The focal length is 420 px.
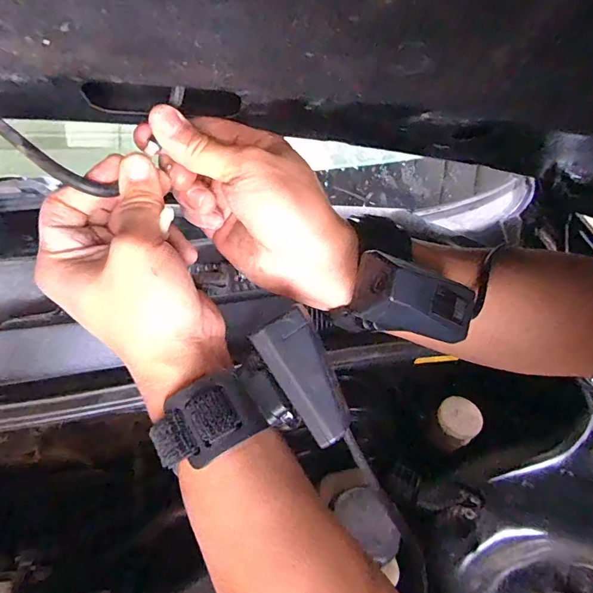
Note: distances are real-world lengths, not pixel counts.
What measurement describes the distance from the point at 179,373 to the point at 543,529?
384 millimetres

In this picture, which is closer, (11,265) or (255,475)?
(255,475)

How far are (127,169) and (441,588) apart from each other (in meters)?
0.393

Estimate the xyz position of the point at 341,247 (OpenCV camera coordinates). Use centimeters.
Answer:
(2.5, -2.7, 23.6)

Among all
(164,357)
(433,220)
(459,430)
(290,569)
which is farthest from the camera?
(433,220)

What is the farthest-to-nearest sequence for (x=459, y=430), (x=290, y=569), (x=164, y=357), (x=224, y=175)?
(x=459, y=430), (x=224, y=175), (x=164, y=357), (x=290, y=569)

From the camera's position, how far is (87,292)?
197 mm

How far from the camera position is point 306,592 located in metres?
0.174

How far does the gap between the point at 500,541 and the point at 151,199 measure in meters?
0.410

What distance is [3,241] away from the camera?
38.0cm

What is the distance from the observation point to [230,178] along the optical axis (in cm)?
22.3

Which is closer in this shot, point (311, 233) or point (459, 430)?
point (311, 233)

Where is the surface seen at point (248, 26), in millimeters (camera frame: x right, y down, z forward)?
(-19, -107, 168)

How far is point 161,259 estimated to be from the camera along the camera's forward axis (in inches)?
7.84

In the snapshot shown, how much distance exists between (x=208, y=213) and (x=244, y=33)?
0.344 ft

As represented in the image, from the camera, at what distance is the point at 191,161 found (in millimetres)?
228

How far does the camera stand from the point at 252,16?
6.46 inches

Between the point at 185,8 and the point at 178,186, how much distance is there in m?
0.095

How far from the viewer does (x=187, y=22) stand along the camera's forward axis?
168 millimetres

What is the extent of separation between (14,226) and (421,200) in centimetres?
44.0

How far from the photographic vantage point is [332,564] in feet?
0.609

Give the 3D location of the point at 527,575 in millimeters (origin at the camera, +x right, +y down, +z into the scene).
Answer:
(184, 223, 338)
